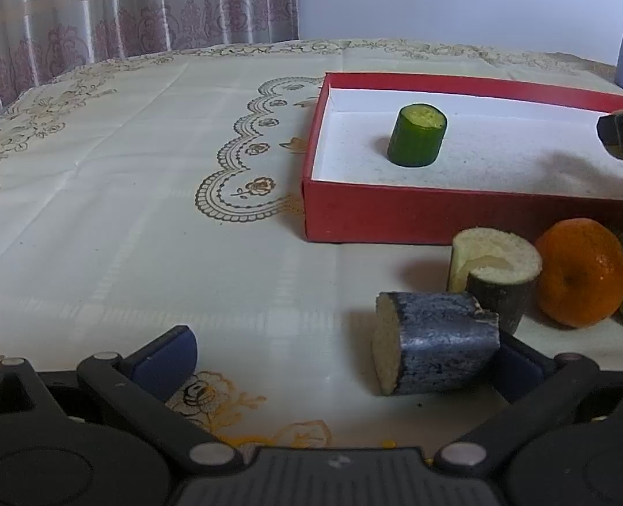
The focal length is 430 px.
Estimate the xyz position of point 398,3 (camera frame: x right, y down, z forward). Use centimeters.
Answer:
(24.1, -71.2, 106.1)

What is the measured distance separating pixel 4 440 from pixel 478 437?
0.272 ft

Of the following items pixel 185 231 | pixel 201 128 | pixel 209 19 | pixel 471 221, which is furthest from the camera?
pixel 209 19

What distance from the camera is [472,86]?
32.5cm

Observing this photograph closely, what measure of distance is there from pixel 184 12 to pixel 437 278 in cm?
97.2

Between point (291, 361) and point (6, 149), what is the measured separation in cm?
38.1

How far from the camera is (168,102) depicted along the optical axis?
40.3 cm

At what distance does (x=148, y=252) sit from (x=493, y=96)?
29.6 cm

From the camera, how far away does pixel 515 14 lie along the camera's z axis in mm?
933

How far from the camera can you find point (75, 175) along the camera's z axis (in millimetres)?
285

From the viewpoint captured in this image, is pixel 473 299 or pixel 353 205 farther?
pixel 353 205

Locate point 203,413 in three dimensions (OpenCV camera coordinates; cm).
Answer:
(-3.7, 5.5, 13.6)

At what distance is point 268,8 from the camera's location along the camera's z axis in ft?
3.862

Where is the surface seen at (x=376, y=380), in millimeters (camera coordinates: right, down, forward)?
(22, 45, 146)

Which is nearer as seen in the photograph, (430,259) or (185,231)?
(430,259)

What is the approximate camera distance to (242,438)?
12.8 centimetres

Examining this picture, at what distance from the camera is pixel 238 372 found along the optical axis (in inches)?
5.92

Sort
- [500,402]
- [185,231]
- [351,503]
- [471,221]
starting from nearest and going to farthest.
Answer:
[351,503]
[500,402]
[471,221]
[185,231]

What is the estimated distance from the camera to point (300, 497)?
5.4 cm

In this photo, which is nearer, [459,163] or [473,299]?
[473,299]

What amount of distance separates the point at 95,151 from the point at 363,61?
1.081 ft

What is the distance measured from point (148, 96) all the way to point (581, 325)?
1.474ft

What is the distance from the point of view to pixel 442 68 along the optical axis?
1.523ft
